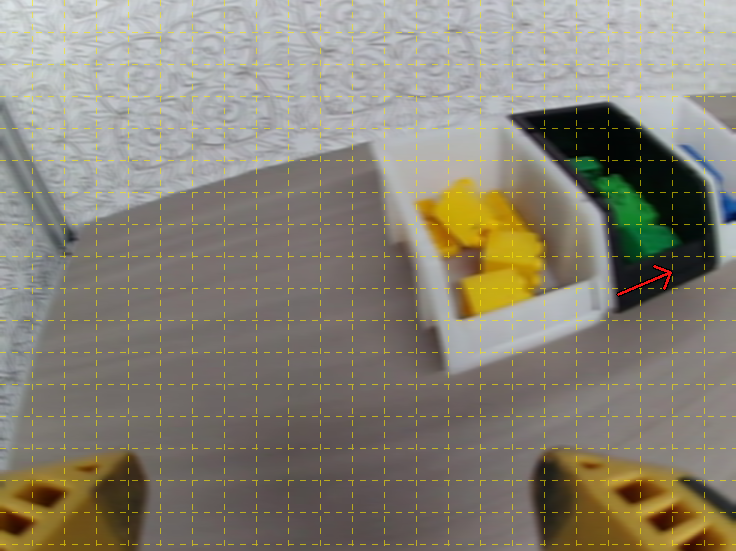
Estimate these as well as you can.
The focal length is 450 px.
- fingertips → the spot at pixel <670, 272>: 281 mm
